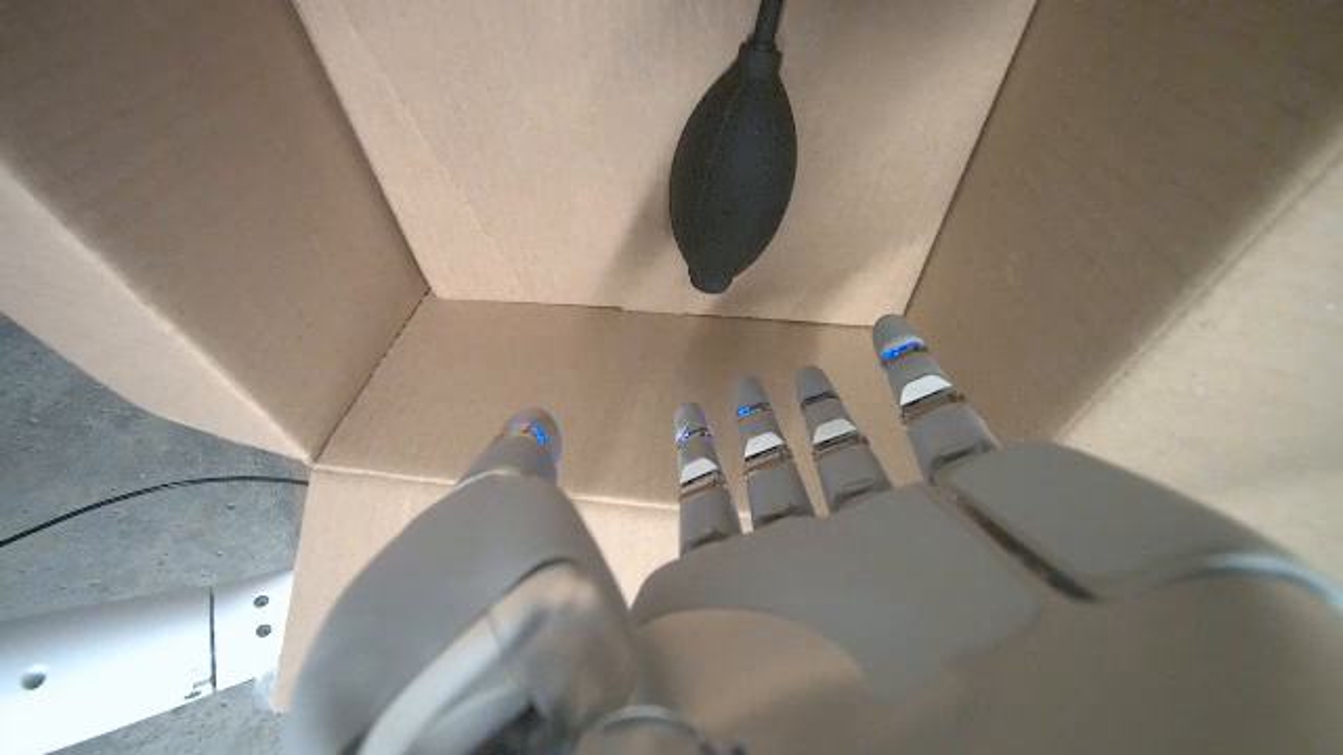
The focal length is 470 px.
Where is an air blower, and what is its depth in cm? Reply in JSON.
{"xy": [733, 173], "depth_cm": 19.3}
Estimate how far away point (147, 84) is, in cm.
15.2
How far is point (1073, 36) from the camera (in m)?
0.160
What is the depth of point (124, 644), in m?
0.273
